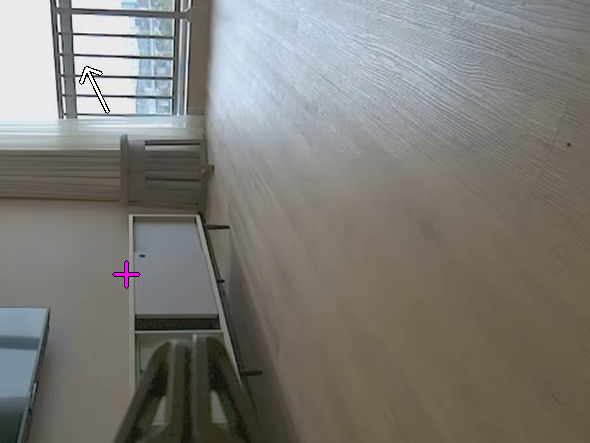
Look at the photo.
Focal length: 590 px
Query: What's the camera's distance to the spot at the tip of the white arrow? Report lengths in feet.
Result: 12.8 ft
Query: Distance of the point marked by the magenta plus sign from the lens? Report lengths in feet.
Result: 9.8 ft
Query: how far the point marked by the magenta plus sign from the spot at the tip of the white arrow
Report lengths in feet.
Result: 5.6 ft
